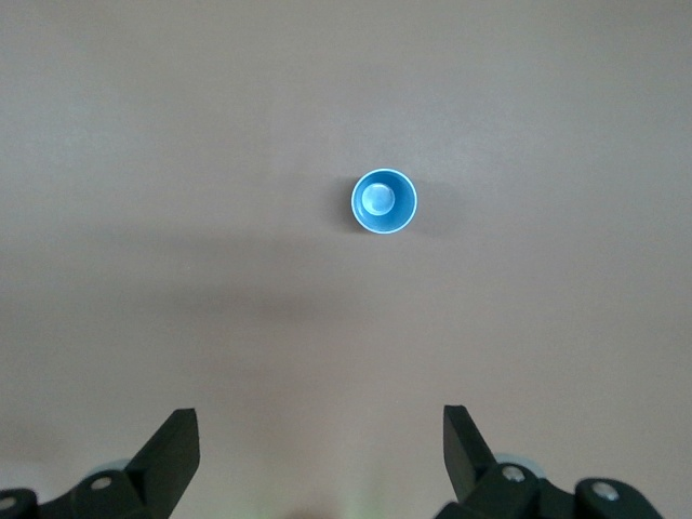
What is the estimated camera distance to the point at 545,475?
0.681m

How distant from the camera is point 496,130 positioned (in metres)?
0.587

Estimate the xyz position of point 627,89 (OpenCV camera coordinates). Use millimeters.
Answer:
(386, -238, 574)

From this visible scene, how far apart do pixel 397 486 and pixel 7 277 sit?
2.302 feet

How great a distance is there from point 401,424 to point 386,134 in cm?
45.0

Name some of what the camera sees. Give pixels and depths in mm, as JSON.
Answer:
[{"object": "cup", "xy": [383, 200], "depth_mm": 600}]

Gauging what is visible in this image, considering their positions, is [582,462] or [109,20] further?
[582,462]

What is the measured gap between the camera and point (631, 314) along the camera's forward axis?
0.631 m

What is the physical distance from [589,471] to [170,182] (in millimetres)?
805

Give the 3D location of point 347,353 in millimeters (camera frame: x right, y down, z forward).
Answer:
(-2, 143, 651)

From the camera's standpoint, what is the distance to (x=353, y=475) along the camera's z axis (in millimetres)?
689

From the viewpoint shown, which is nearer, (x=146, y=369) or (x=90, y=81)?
(x=90, y=81)

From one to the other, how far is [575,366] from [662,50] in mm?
463

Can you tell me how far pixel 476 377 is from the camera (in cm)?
65.4

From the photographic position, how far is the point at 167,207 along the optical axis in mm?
614

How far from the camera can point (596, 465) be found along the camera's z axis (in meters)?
0.677

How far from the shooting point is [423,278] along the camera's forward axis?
62.8 centimetres

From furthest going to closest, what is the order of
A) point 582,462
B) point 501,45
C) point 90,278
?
1. point 582,462
2. point 90,278
3. point 501,45
